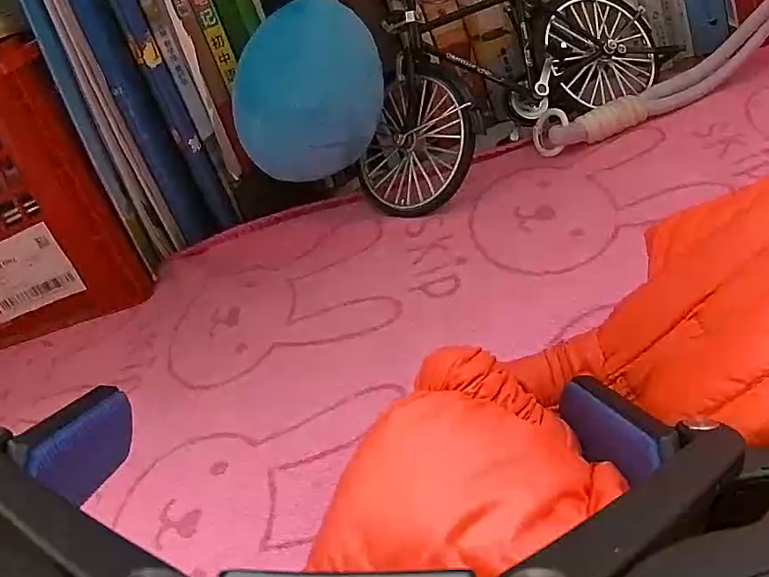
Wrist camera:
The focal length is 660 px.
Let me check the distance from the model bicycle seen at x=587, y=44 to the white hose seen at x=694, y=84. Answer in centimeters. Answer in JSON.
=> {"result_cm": 5.4}
